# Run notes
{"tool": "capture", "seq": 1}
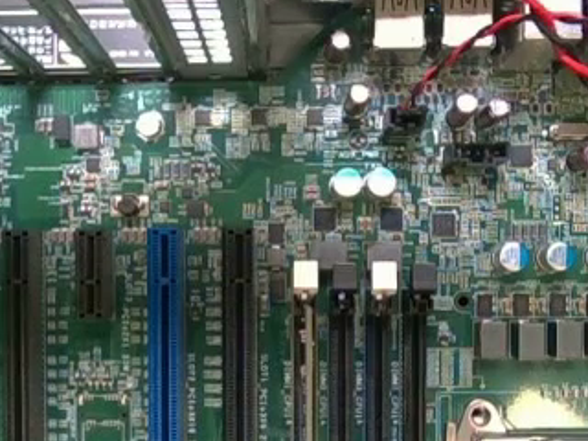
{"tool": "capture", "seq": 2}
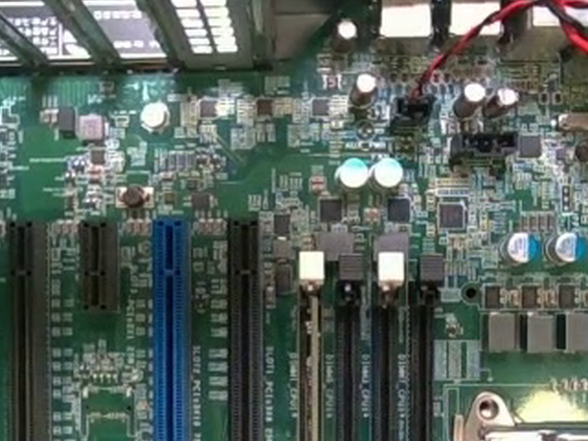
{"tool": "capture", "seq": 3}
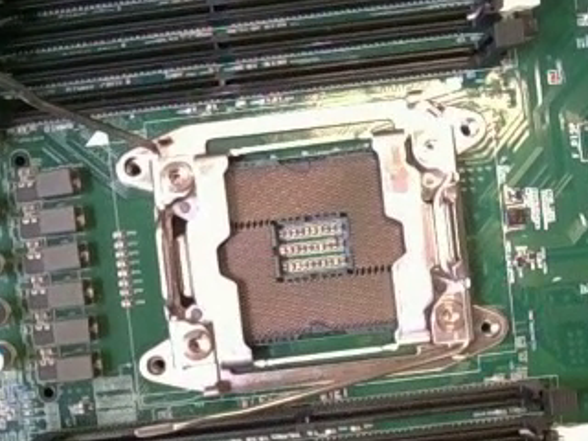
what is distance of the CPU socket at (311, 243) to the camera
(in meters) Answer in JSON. {"value_m": 0.204}
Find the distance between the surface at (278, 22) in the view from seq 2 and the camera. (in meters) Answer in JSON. {"value_m": 0.211}
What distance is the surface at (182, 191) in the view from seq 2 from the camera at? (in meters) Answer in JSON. {"value_m": 0.208}
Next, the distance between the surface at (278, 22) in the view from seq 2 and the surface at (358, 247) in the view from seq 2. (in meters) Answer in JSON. {"value_m": 0.067}
